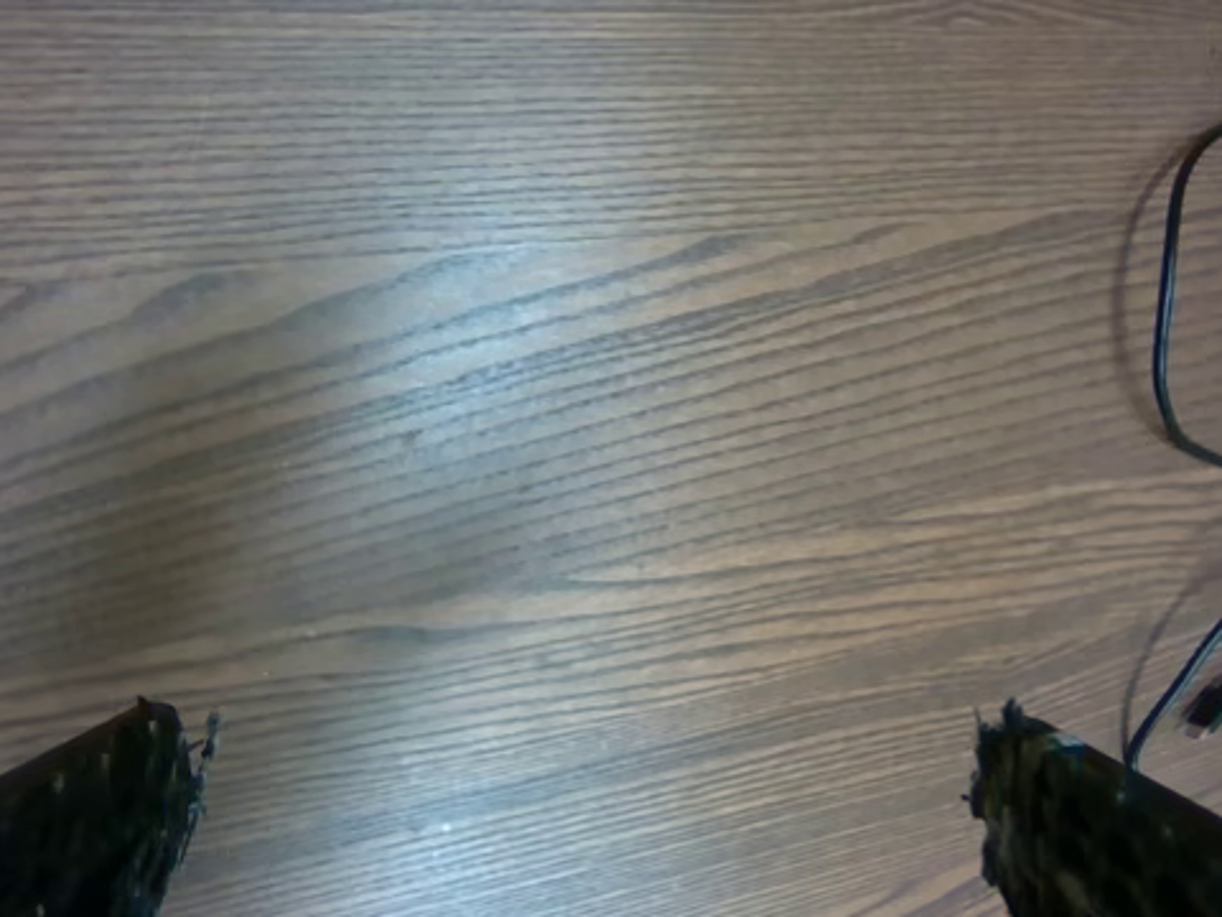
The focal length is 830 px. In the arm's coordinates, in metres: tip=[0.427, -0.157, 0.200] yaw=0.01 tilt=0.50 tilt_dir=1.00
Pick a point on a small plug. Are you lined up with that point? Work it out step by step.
Small plug: at (1210, 709)
Going straight down, the gripper lands at: (427, 530)
Gap right in the picture ≈ 0.379 m
Gap up in the picture ≈ -0.098 m
Picture right, in the arm's axes = (cos(yaw), sin(yaw)) = (cos(0.01), sin(0.01)) = (1.000, 0.010)
Picture up, in the arm's axes = (-sin(yaw), cos(yaw)) = (-0.010, 1.000)
Move = gap right × picture right + gap up × picture up = 0.379 × (1.000, 0.010) + (-0.098) × (-0.010, 1.000) = (0.380, -0.094) m
New position = tip + move = (0.427, -0.157) + (0.380, -0.094) = (0.807, -0.251) m
Distance to move = √(0.380² + (-0.094)²) = 0.391 m
Lined up (within 0.02 m)? 0.391 ≥ 0.02, so no
